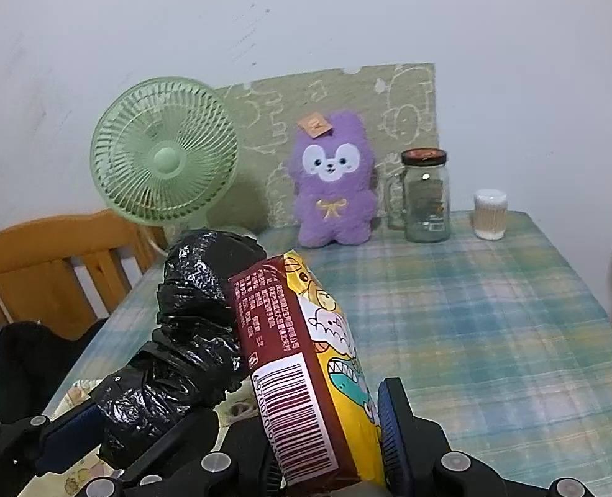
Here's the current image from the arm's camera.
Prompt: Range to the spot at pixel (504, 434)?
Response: Somewhere near 10.5 in.

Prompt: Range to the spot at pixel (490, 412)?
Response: Somewhere near 11.5 in.

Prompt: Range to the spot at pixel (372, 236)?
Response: Somewhere near 25.4 in.

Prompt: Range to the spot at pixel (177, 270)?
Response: Somewhere near 5.7 in.

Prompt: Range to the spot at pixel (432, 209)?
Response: Somewhere near 22.2 in.

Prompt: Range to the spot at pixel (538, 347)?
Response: Somewhere near 13.6 in.

